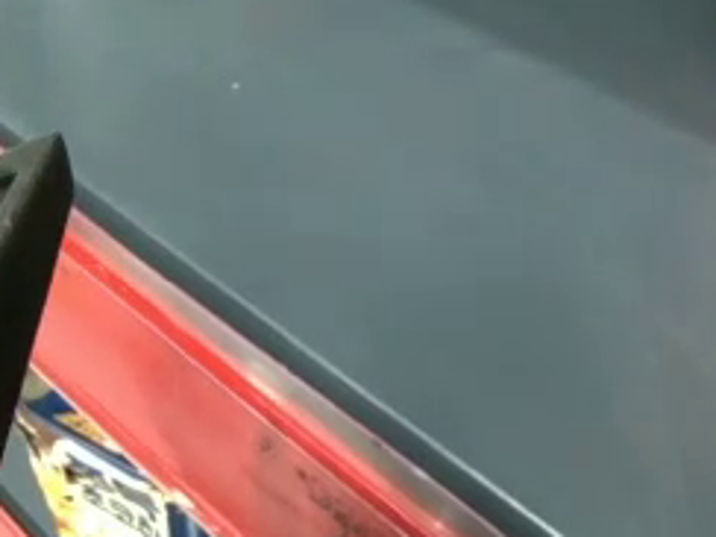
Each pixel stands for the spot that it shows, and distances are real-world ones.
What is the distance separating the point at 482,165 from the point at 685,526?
113 millimetres

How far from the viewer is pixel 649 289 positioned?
229 millimetres

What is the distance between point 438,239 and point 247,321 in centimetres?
5.3

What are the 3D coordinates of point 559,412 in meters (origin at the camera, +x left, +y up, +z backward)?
(-0.044, -0.031, -0.208)

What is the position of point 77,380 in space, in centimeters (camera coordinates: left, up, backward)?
(7.3, -2.9, -25.4)

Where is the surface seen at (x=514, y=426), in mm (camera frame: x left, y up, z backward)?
(-34, -33, -206)

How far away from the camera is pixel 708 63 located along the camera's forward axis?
286mm

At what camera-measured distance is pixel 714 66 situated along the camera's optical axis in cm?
28.4

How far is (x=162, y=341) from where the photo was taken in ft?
0.739

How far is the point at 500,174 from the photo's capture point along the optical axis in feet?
0.854

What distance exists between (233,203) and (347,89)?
0.059 m

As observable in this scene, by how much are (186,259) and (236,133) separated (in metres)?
0.051

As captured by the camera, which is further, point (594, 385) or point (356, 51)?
point (356, 51)

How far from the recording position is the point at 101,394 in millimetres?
250

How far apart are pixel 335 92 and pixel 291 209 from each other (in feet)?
0.177

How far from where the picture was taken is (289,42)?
31.2cm

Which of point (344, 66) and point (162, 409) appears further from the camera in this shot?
point (344, 66)

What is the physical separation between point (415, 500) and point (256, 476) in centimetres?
4.0

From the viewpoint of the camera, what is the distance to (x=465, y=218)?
0.818 ft

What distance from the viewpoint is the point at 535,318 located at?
22.6cm
